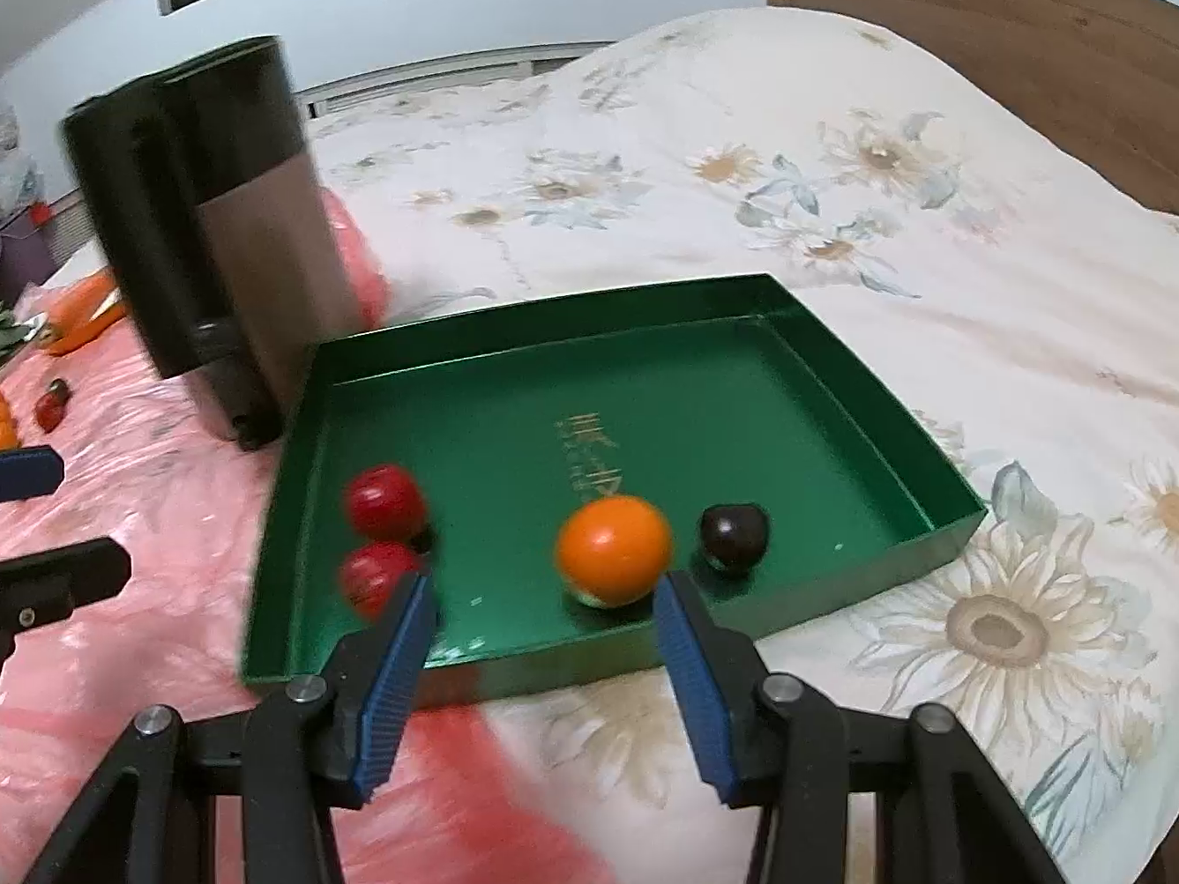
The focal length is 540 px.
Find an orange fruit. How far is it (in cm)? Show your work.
Pixel: (615, 545)
Edges: (564, 580), (666, 520)
Size in the image = sqrt((666 - 564)^2 + (580 - 520)^2) = 118 px
Physical size: about 4.2 cm
Distance = focal length * physical size / size in the image = 540 * 4.2 / 118 = 19.2 cm
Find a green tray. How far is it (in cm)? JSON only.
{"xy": [689, 397], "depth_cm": 28.8}
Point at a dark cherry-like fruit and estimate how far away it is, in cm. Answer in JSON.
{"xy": [733, 533], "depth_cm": 19.4}
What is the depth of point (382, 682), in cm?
8.0
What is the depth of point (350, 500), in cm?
21.4
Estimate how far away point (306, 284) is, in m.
0.293
